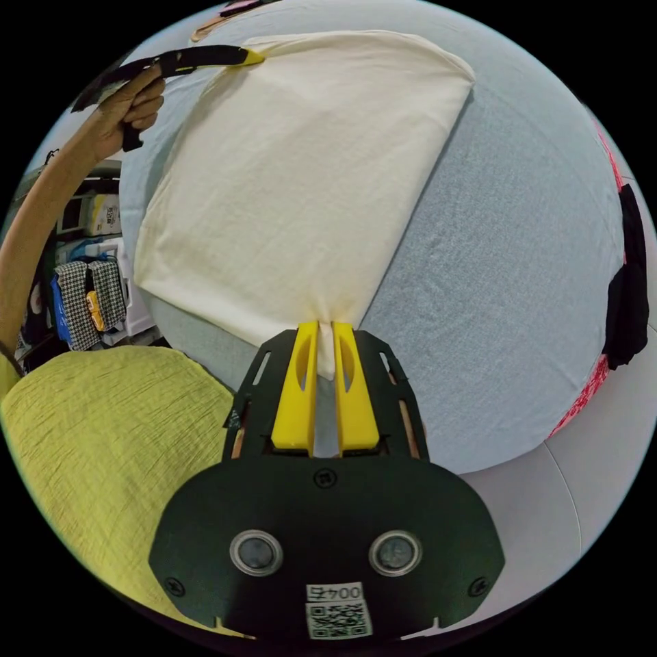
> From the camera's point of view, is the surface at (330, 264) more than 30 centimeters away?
no
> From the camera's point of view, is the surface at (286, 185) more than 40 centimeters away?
no
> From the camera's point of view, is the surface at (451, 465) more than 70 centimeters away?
no
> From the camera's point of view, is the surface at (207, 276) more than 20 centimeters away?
yes
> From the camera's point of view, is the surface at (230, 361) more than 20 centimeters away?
yes
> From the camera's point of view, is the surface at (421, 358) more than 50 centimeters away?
no
